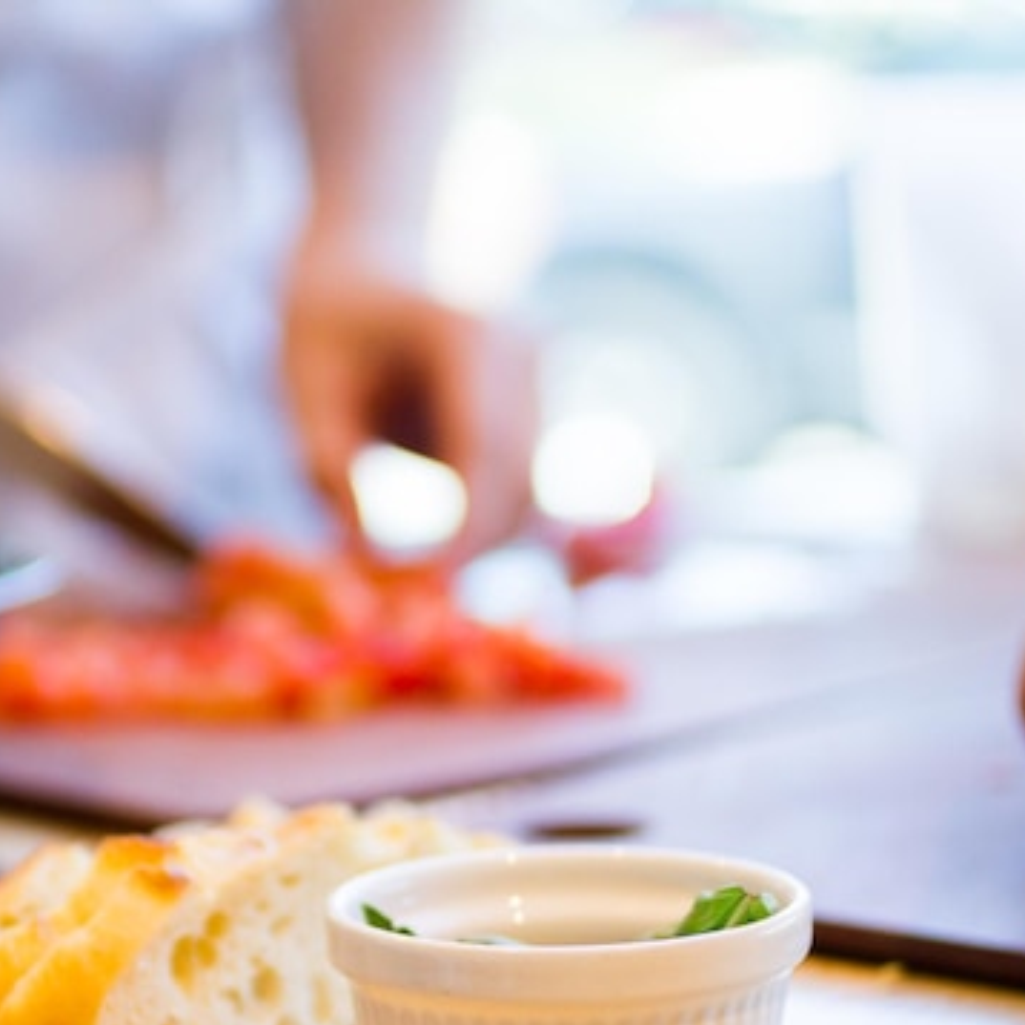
Of the red cutting board @ (x=496, y=737) and the white ramekin, the one nearer the lens is the white ramekin.
The depth of the bread loaf is 79.1 cm.
The surface at (x=259, y=282) sits 152.6 cm from the camera.
The surface at (x=330, y=442) appears at a camera distance of 136.3 cm.
Between the surface at (x=130, y=316) and the surface at (x=373, y=708), the one more in the foreground is the surface at (x=373, y=708).
A string stretched from the white ramekin @ (x=565, y=1012) to the bread loaf @ (x=158, y=960) would measure 9.8 cm.
